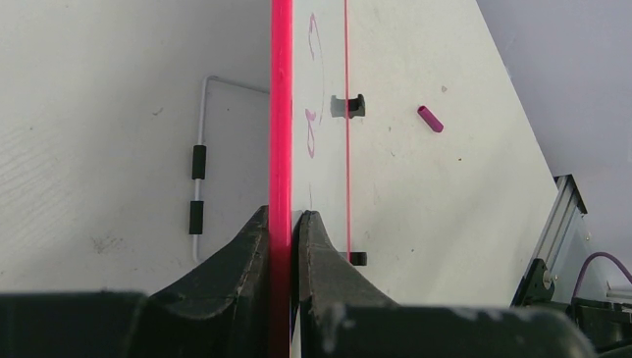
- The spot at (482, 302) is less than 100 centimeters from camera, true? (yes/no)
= Yes.
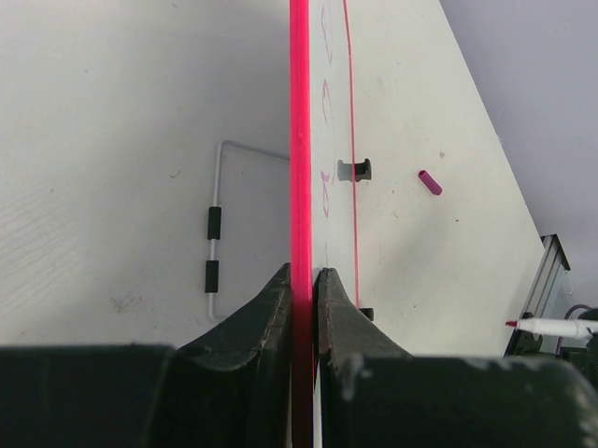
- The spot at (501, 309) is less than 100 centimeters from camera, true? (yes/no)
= Yes.
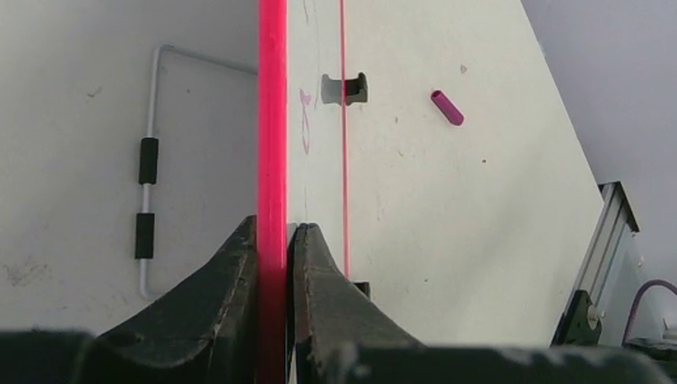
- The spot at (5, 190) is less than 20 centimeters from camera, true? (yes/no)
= No.
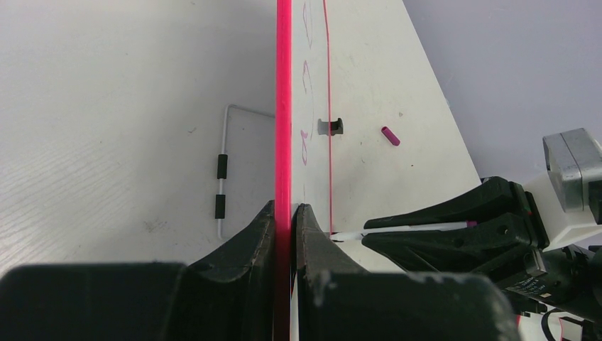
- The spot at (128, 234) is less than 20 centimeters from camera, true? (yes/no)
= No.
